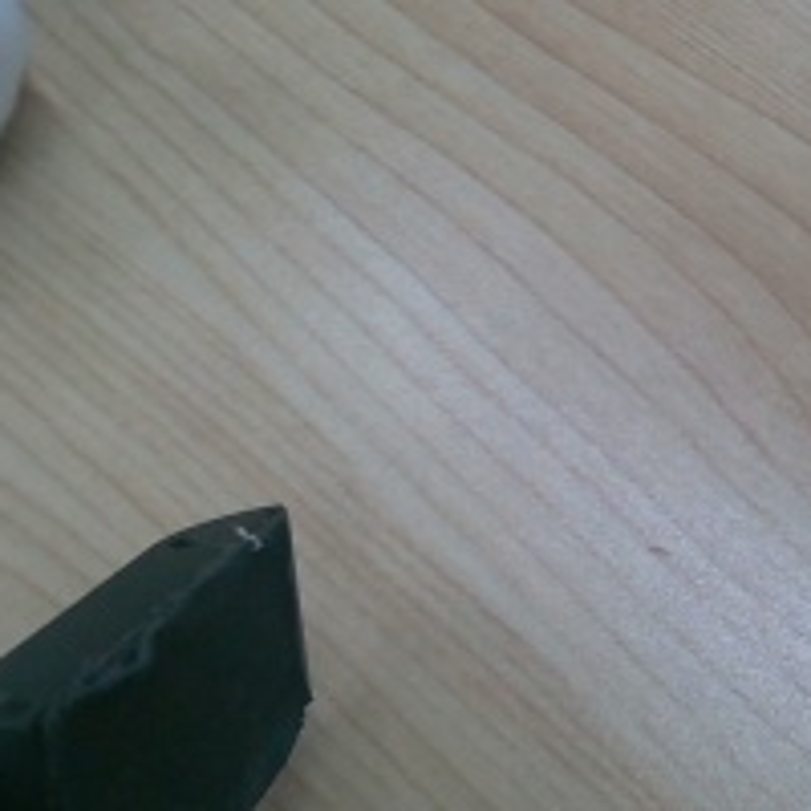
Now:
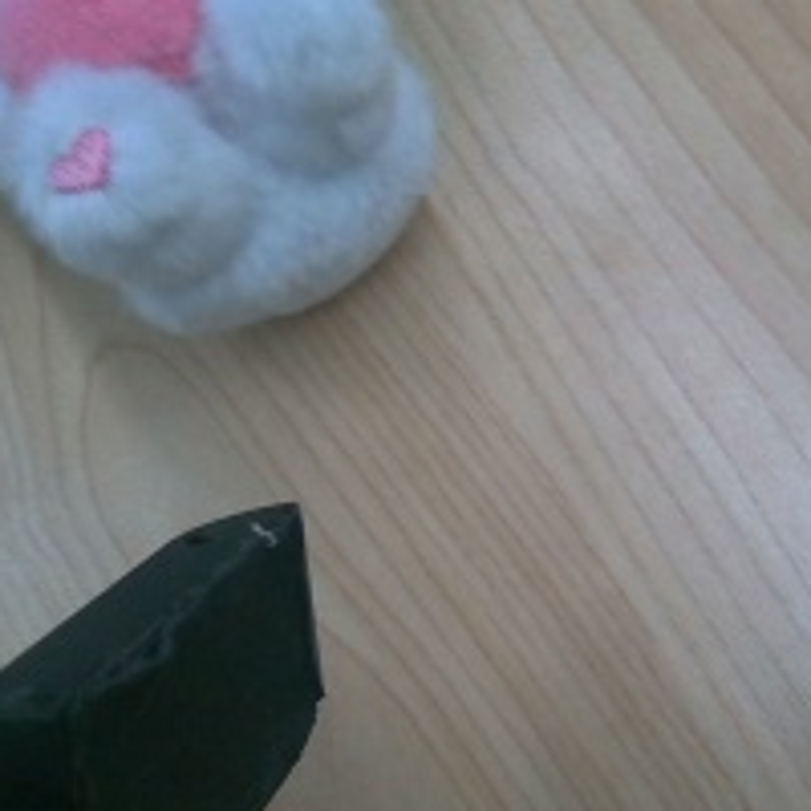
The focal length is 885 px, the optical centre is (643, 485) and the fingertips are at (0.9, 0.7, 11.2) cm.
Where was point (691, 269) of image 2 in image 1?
[349, 113]
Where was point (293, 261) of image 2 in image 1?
out of view
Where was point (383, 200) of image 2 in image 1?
out of view
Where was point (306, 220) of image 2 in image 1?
out of view
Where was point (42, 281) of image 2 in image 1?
out of view
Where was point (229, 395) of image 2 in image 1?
out of view
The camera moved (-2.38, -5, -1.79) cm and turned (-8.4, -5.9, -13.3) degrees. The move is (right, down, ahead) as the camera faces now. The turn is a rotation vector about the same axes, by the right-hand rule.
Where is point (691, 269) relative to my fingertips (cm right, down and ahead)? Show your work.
Match in image 1: (349, 113)
Lens distortion: small
Corrected for the turn = (349, 113) rotated by (8.4, 5.9, 13.3) degrees = (540, -91)
Disparity in y = -91 - 269 = -360 px
Pixels from centre = -91 - 485 = -576 px
Depth = (focal length * move down - pixels from centre * move ahead) / disparity = (885 * (-5) - (-576) * (-1.79)) / (-360) = (-4425 - 1031.04) / (-360) = -5456.04 / (-360) = 15.2 cm
Right of the camera = (x - centre x) * depth / focal length = (691 - 643) * 15.2 / 885 = 0.8 cm
Down from the camera = (y - centre y) * depth / focal length = (269 - 485) * 15.2 / 885 = -3.7 cm
Offset = (right, down, depth) - fingertips = (0.8, -3.7, 15.2) - (0.9, 0.7, 11.2) = (-0.1, -4.4, 4.0) cm
Between the fingers? no
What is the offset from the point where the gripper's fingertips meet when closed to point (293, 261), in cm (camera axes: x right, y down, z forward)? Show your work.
Match in image 1: out of view, so can't triangulate
Depth by eye ≈ 12.2 cm
Right of the camera = (x - centre x) * depth / focal length = (293 - 643) * 12.2 / 885 = -4.8 cm
Down from the camera = (y - centre y) * depth / focal length = (261 - 485) * 12.2 / 885 = -3.1 cm
Offset = (right, down, depth) - fingertips = (-4.8, -3.1, 12.2) - (0.9, 0.7, 11.2) = (-5.7, -3.8, 1.0) cm
Between the fingers? no
